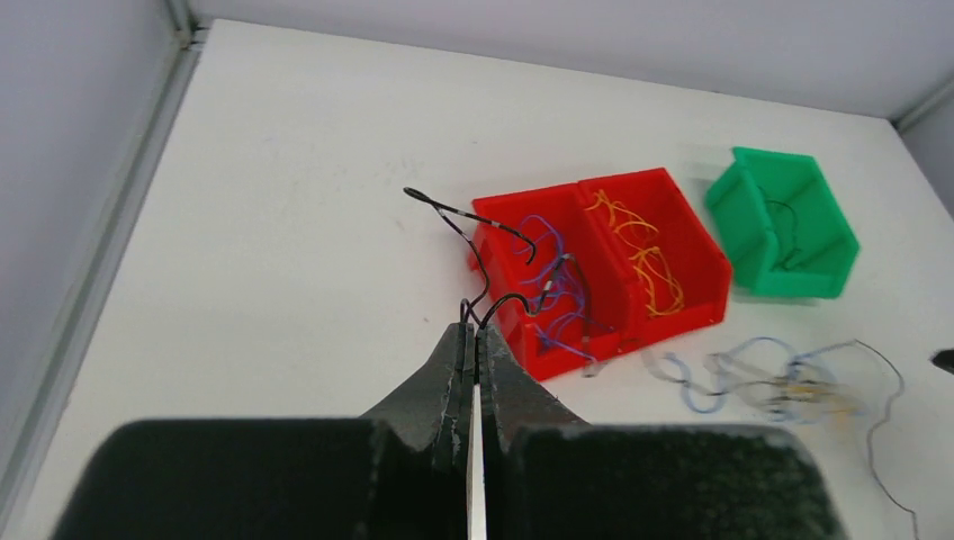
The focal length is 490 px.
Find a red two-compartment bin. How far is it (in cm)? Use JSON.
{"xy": [594, 208], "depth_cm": 50.2}
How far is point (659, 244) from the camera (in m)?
0.56
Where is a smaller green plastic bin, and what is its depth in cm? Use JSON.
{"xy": [790, 244], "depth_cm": 62.7}
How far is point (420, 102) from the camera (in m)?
0.66
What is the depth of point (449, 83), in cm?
68.5
